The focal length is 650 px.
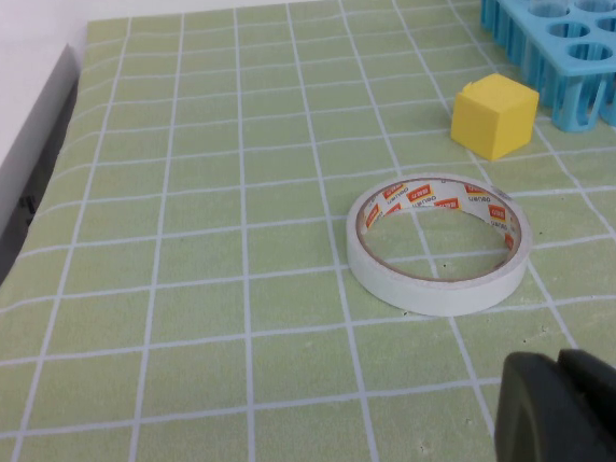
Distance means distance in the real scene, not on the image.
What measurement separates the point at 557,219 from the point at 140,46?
392 millimetres

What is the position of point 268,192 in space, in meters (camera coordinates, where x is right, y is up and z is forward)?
(-0.024, 0.024, 0.406)

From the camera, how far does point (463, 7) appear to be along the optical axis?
60.9 cm

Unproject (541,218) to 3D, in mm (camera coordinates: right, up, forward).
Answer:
(131, 7, 373)

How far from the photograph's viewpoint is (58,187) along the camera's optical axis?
1.395ft

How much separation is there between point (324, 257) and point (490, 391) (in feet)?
0.370

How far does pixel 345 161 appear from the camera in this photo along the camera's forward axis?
42.8 cm

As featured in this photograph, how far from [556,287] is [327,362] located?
0.123m

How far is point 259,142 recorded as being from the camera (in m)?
0.451

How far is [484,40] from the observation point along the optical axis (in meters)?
0.554

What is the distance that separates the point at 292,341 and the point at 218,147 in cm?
18.5

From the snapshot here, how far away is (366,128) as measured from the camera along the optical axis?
1.503 feet

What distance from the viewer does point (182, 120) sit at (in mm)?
481

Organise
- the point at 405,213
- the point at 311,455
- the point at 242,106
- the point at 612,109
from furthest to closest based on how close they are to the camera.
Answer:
the point at 242,106 → the point at 612,109 → the point at 405,213 → the point at 311,455

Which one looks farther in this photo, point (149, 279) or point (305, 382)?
point (149, 279)

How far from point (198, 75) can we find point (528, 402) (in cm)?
47.9

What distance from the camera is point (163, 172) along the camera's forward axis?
0.429 m

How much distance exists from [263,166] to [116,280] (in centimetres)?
12.7

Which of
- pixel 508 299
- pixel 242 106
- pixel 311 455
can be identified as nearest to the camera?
pixel 311 455

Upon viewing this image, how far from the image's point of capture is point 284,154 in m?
0.438

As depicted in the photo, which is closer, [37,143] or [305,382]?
[305,382]

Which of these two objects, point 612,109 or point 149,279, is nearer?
point 149,279

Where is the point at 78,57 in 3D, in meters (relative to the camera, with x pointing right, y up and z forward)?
(-0.229, 0.173, 0.655)
